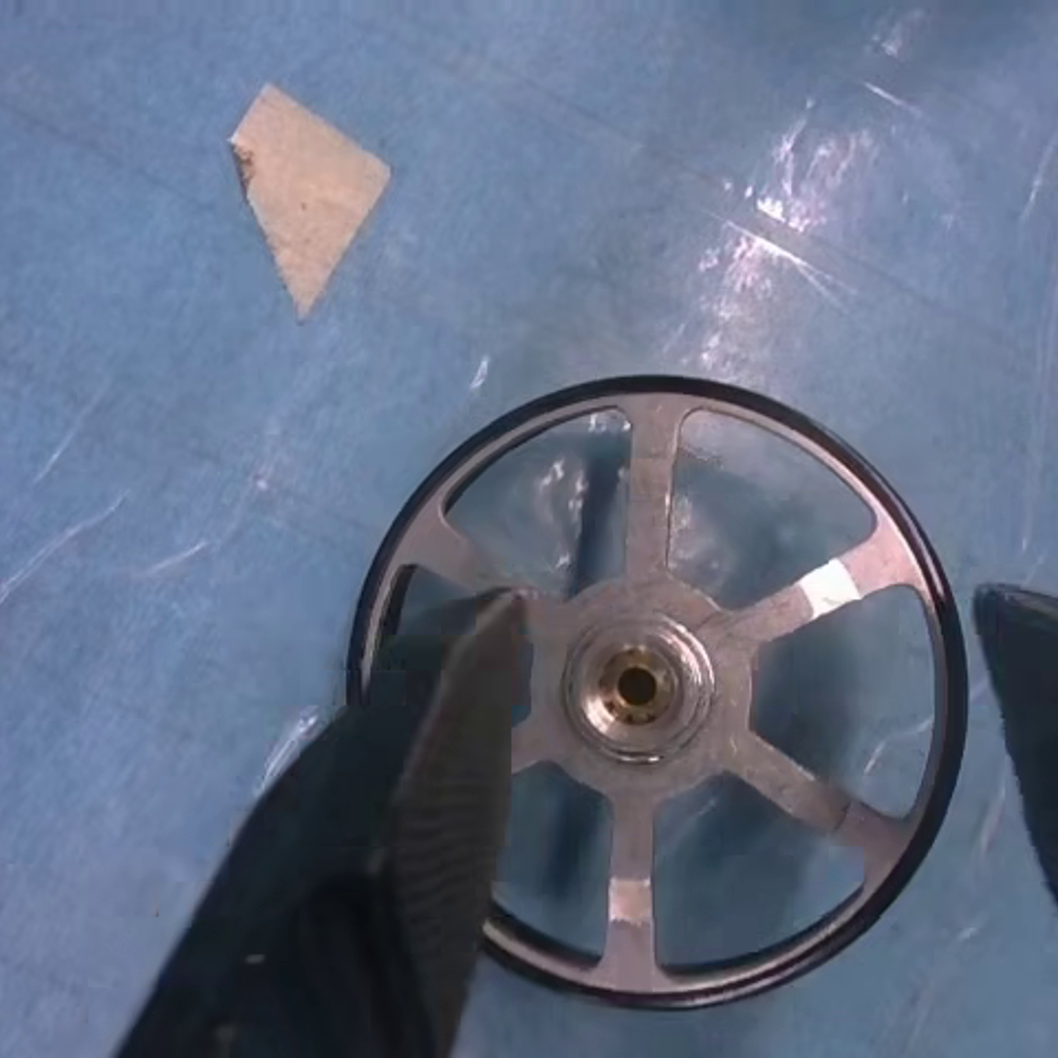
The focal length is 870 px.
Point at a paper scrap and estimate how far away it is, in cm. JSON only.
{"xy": [311, 186], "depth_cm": 13.8}
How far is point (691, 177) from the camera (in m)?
0.15
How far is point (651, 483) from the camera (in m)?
0.12
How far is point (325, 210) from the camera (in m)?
0.14
